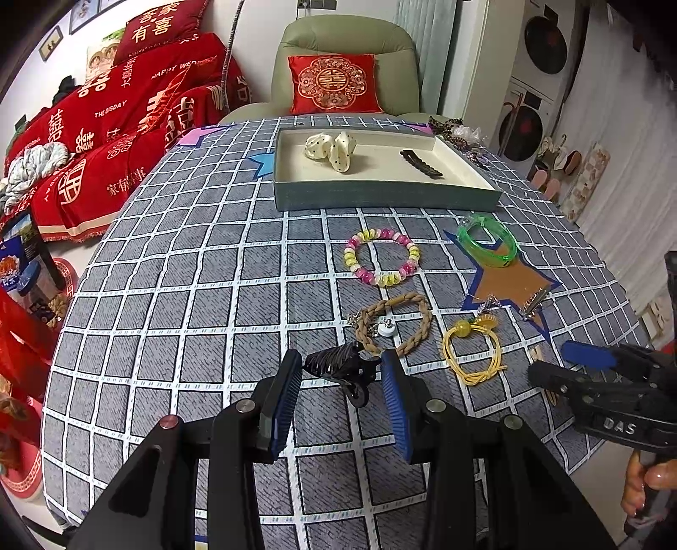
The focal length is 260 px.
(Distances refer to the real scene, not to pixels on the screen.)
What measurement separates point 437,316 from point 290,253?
0.444 ft

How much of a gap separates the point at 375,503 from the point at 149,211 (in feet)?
1.255

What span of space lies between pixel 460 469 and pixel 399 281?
174 mm

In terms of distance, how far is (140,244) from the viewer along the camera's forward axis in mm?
224

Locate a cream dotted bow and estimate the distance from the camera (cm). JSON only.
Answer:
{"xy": [332, 150], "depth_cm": 30.6}

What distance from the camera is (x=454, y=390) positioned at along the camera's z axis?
158 millimetres

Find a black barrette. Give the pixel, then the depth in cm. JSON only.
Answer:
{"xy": [421, 163], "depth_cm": 36.2}

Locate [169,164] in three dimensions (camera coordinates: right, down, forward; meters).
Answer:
(-0.304, -0.220, 0.348)

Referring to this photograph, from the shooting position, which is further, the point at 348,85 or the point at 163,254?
the point at 348,85

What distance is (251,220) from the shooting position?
0.255 meters

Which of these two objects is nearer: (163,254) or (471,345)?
(471,345)

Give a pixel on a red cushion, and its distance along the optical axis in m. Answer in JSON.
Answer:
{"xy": [334, 85], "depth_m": 0.899}

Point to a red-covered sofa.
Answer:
[127,127]

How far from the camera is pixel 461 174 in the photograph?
365 mm

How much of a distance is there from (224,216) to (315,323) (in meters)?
0.167

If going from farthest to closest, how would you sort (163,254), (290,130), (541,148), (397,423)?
(541,148) > (290,130) > (163,254) > (397,423)

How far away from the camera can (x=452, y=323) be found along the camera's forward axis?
0.631ft

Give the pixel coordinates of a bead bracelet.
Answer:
(381, 262)

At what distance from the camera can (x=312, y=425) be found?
5.51 inches

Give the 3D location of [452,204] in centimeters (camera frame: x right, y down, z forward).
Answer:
(14.0, -10.6, 29.4)

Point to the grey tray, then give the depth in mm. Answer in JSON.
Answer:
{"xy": [381, 197], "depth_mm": 272}

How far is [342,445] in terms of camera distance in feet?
0.438

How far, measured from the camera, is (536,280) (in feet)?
0.770
